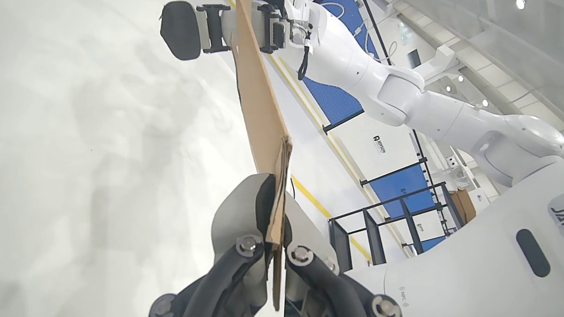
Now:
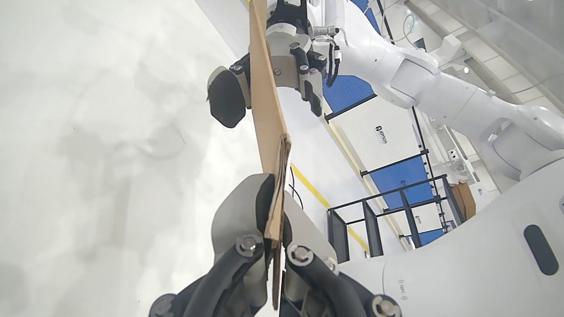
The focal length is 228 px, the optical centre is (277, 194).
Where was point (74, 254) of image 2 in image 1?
[75, 262]
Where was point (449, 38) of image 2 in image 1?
[443, 48]
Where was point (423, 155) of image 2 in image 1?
[422, 163]
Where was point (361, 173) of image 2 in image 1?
[361, 183]
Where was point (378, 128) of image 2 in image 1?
[376, 138]
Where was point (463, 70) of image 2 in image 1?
[457, 79]
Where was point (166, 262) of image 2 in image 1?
[165, 271]
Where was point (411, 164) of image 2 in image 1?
[410, 172]
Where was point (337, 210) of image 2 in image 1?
[338, 220]
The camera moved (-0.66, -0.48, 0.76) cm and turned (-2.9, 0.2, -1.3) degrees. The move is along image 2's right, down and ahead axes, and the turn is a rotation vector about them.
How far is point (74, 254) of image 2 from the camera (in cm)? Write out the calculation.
Same point in image 1: (75, 262)
Lens distortion: too large to triangulate
Estimated depth ≈ 19.7 cm
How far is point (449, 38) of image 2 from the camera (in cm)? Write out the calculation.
Same point in image 1: (443, 48)
Lens distortion: too large to triangulate
Estimated depth ≈ 428.0 cm
